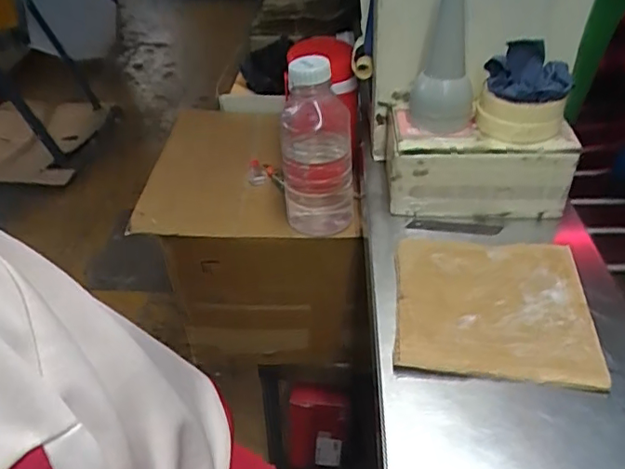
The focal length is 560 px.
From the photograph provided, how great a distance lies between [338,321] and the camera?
34.26 inches

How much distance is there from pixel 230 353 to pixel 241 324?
7.2cm

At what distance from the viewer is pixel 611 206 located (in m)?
0.736

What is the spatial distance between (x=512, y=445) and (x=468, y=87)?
380 mm

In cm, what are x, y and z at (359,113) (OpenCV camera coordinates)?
(7.4, -19.0, 88.5)

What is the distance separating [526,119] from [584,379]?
277mm

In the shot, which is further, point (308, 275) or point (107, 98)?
point (107, 98)

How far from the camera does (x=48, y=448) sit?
16.2cm

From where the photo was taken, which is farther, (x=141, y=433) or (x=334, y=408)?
(x=334, y=408)

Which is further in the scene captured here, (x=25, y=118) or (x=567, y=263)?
(x=25, y=118)

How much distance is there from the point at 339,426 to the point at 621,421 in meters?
0.711

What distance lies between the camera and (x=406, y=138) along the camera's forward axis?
615 mm

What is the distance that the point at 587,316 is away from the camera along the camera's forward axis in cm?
50.4

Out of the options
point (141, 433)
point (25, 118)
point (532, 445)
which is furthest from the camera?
point (25, 118)

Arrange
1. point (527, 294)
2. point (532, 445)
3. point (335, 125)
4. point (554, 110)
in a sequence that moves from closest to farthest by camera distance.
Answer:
point (532, 445), point (527, 294), point (554, 110), point (335, 125)

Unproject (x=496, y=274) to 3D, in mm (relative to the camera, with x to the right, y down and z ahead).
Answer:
(180, 40, 548)

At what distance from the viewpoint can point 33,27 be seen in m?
2.149

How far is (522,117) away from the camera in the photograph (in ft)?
1.955

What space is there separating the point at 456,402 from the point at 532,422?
5.9 cm

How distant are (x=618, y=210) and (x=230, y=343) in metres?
0.604

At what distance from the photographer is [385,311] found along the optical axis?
1.740 feet

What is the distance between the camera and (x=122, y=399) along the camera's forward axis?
8.95 inches

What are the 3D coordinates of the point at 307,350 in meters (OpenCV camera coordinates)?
(-0.009, 0.194, 0.936)
